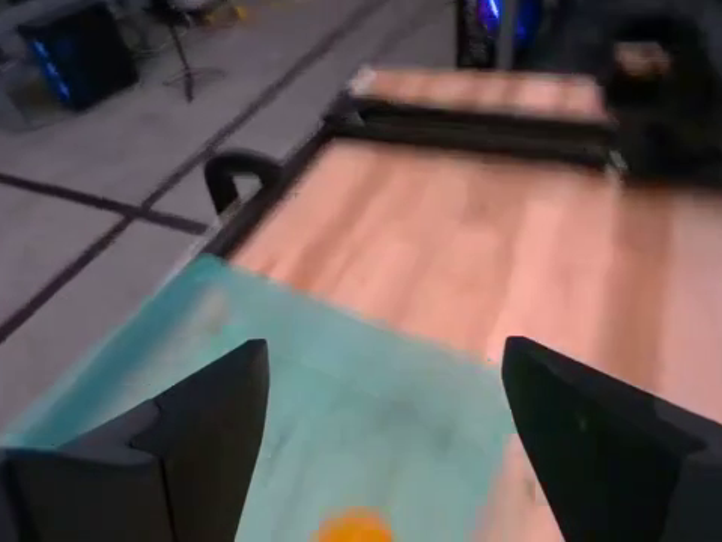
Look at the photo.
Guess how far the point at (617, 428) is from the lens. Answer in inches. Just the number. 2.7
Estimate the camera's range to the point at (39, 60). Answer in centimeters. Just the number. 240.7
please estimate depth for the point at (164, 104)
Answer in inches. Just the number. 104.1
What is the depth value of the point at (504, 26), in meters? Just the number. 1.636
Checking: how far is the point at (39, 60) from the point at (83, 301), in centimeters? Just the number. 157.1
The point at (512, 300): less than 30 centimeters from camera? No
